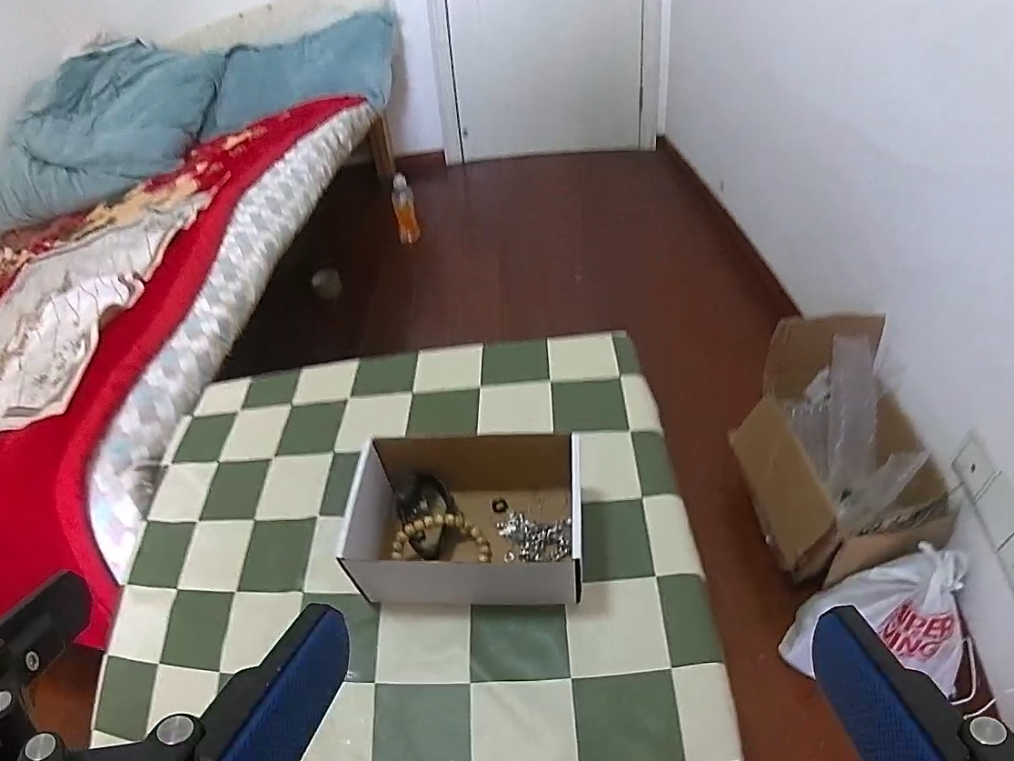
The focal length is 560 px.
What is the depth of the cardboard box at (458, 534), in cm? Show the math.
True size: about 14.2 cm
Endpoints: (457, 436), (460, 604)
Apparent size = sqrt((460 - 457)^2 + (604 - 436)^2) = 168 px
Distance from the camera = focal length * true size / apparent size = 560 * 14.2 / 168 = 47.3 cm
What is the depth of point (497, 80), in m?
1.98
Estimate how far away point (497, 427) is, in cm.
56.6
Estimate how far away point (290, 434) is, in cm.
56.6
